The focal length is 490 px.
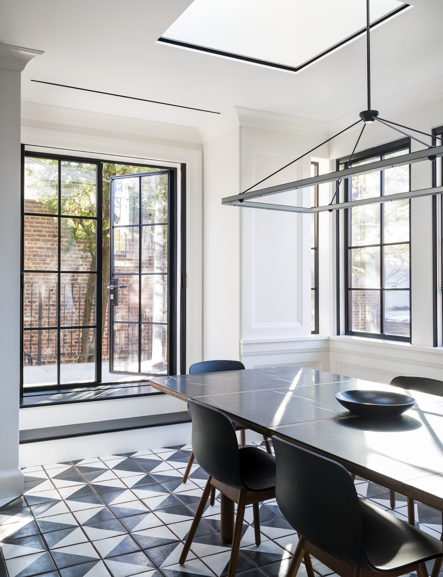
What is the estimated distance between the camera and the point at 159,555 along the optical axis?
8.52 feet

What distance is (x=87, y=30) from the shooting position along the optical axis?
10.0ft

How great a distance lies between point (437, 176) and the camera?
12.6ft

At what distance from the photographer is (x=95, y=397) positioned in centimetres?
450

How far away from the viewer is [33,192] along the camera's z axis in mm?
4562

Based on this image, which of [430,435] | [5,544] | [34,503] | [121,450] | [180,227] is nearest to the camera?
[430,435]

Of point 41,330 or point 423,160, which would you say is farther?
point 41,330

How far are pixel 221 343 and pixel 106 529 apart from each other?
214cm

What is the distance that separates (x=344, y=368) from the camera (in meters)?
4.74

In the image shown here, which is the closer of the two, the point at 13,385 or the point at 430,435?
the point at 430,435

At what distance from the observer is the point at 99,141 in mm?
4559

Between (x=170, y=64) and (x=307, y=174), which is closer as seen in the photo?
(x=170, y=64)

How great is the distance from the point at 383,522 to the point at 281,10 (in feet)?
10.9

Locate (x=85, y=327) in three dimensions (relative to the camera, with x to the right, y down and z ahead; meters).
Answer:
(-1.34, 0.38, 4.78)

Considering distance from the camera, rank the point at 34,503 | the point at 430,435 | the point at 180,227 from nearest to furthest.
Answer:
the point at 430,435 → the point at 34,503 → the point at 180,227

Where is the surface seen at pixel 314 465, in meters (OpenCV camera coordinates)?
(0.30, 0.58, 1.58)

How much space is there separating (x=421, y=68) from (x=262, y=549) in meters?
3.42

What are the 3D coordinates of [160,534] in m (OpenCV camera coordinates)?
(-0.35, 1.42, 2.82)

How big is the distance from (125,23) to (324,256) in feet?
9.69

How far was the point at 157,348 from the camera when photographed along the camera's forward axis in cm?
507

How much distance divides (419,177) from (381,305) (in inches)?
47.3

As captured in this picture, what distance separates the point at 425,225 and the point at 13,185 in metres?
3.09

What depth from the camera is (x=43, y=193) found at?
461cm
